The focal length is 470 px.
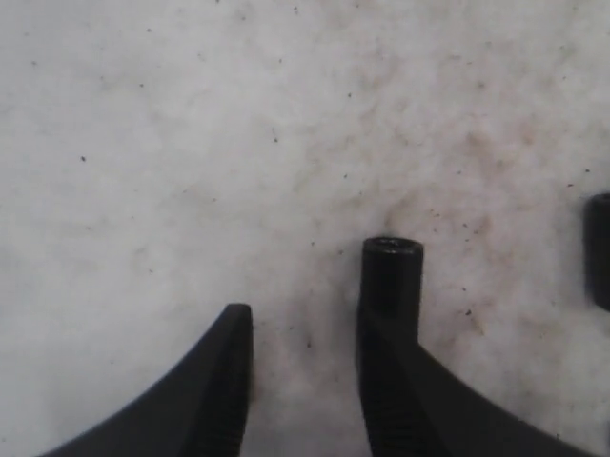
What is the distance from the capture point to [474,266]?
0.15 metres

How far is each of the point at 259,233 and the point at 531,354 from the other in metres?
0.10

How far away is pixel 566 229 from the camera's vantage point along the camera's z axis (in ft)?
0.49

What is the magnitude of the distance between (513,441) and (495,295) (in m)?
0.09

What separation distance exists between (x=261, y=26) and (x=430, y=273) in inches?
3.54

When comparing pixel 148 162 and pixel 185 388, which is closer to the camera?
pixel 185 388

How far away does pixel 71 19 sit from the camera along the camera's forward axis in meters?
0.13

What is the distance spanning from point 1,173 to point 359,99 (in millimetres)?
104

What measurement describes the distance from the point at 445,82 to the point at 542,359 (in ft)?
0.31

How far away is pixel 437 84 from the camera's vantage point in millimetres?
139

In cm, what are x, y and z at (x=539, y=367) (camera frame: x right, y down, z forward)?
(7.7, 5.3, 15.5)

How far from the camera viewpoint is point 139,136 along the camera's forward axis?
13.4cm

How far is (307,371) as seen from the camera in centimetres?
14.8

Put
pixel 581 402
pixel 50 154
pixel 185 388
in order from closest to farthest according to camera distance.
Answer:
1. pixel 185 388
2. pixel 50 154
3. pixel 581 402

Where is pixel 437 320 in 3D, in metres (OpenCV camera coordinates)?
(0.042, 0.036, 0.149)

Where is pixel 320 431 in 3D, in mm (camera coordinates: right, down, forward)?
(5, 73, 151)

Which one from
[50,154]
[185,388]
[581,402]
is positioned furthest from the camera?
[581,402]

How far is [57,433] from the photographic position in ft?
0.47

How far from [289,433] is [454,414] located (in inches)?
3.72

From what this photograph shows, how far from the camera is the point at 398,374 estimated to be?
8.3 centimetres

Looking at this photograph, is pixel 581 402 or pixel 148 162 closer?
pixel 148 162

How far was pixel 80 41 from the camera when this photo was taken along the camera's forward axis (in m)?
0.13
